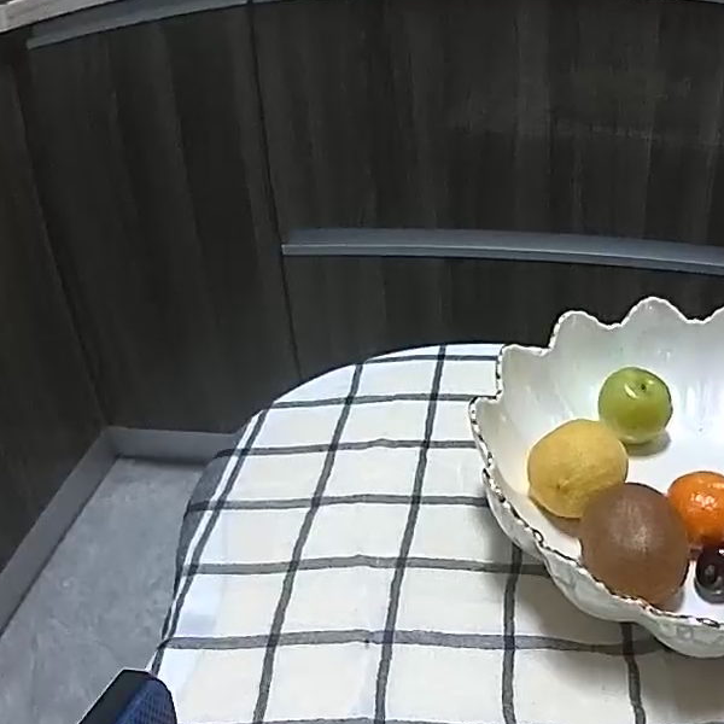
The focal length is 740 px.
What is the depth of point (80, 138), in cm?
85.2
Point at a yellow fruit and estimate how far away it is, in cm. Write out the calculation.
Location: (573, 461)
Opposite edges: (534, 499), (614, 434)
Apparent size = √((614 - 534)² + (499 - 434)²) = 103 px
Physical size ≈ 5.7 cm
Depth = focal length · physical size / apparent size = 740 · 5.7 / 103 = 41.0 cm
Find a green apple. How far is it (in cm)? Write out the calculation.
Location: (634, 402)
Opposite edges: (609, 376), (662, 430)
Apparent size = √((662 - 609)² + (430 - 376)²) = 76 px
Physical size ≈ 4.8 cm
Depth = focal length · physical size / apparent size = 740 · 4.8 / 76 = 46.7 cm
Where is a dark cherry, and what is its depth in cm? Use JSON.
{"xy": [720, 565], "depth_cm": 37.1}
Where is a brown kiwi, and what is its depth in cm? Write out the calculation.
Location: (634, 538)
Opposite edges: (580, 526), (689, 555)
Apparent size = √((689 - 580)² + (555 - 526)²) = 113 px
Physical size ≈ 5.8 cm
Depth = focal length · physical size / apparent size = 740 · 5.8 / 113 = 38.0 cm
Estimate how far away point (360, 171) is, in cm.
86.9
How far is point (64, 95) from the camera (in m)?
0.809
